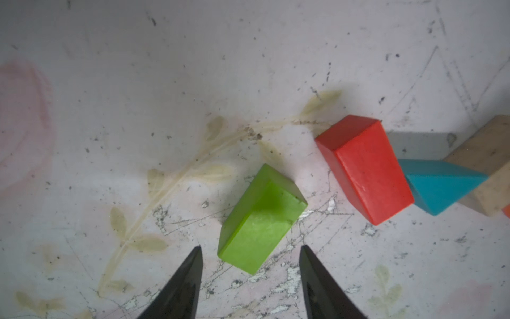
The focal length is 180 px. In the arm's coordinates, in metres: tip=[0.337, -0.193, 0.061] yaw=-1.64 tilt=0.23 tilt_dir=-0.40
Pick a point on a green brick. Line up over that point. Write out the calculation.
Green brick: pixel (270, 207)
Going straight down, the gripper lands at: (249, 234)
Error right in the picture ~ 0.012 m
Error up in the picture ~ 0.018 m
Picture right, in the arm's axes = (cos(yaw), sin(yaw)) = (cos(-1.64), sin(-1.64)) = (-0.069, -0.998)
Picture up, in the arm's axes = (-sin(yaw), cos(yaw)) = (0.998, -0.069)
Move = error right * picture right + error up * picture up = 0.012 * (-0.069, -0.998) + 0.018 * (0.998, -0.069) = (0.017, -0.013) m
Target = tip + move = (0.337, -0.193) + (0.017, -0.013) = (0.354, -0.206) m
Distance to move = sqrt(0.017**2 + (-0.013)**2) = 0.021 m
Lined up already (within 0.02 m)? 0.021 >= 0.02, so no
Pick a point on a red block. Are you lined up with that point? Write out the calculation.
Red block: pixel (355, 147)
Going straight down, the gripper lands at: (249, 234)
Error right in the picture ~ 0.060 m
Error up in the picture ~ 0.052 m
Picture right, in the arm's axes = (cos(yaw), sin(yaw)) = (cos(-1.64), sin(-1.64)) = (-0.069, -0.998)
Picture up, in the arm's axes = (-sin(yaw), cos(yaw)) = (0.998, -0.069)
Move = error right * picture right + error up * picture up = 0.060 * (-0.069, -0.998) + 0.052 * (0.998, -0.069) = (0.048, -0.063) m
Target = tip + move = (0.337, -0.193) + (0.048, -0.063) = (0.385, -0.256) m
Distance to move = sqrt(0.048**2 + (-0.063)**2) = 0.079 m
Lined up (within 0.02 m)? 0.079 >= 0.02, so no
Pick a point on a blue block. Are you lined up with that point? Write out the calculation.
Blue block: pixel (440, 181)
Going straight down, the gripper lands at: (249, 234)
Error right in the picture ~ 0.116 m
Error up in the picture ~ 0.031 m
Picture right, in the arm's axes = (cos(yaw), sin(yaw)) = (cos(-1.64), sin(-1.64)) = (-0.069, -0.998)
Picture up, in the arm's axes = (-sin(yaw), cos(yaw)) = (0.998, -0.069)
Move = error right * picture right + error up * picture up = 0.116 * (-0.069, -0.998) + 0.031 * (0.998, -0.069) = (0.023, -0.118) m
Target = tip + move = (0.337, -0.193) + (0.023, -0.118) = (0.360, -0.311) m
Distance to move = sqrt(0.023**2 + (-0.118)**2) = 0.120 m
Lined up (within 0.02 m)? 0.120 >= 0.02, so no
